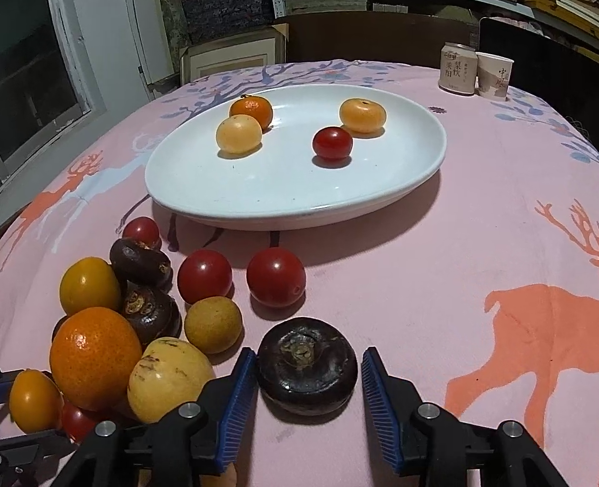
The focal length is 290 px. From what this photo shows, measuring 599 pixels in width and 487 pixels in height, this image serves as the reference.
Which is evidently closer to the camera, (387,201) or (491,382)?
(491,382)

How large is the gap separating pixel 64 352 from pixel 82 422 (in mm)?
41

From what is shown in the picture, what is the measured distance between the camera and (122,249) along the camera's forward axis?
15.1cm

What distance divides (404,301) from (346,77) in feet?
1.543

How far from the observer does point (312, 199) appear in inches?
7.95

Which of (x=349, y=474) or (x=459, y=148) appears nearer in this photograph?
(x=349, y=474)

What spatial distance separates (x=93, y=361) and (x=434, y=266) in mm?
174

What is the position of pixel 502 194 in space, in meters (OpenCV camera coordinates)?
(0.164, -0.046, 0.197)

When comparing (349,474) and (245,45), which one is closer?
(349,474)

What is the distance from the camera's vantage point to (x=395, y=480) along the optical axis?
0.081m

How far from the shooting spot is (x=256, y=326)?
5.68 inches

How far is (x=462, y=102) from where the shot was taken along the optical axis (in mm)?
371

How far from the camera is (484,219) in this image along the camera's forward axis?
178mm

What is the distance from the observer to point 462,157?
0.242m

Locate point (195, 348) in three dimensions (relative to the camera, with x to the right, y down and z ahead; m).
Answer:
(-0.044, 0.043, 0.112)

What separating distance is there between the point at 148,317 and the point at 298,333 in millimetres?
78

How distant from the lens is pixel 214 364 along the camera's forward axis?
0.432ft
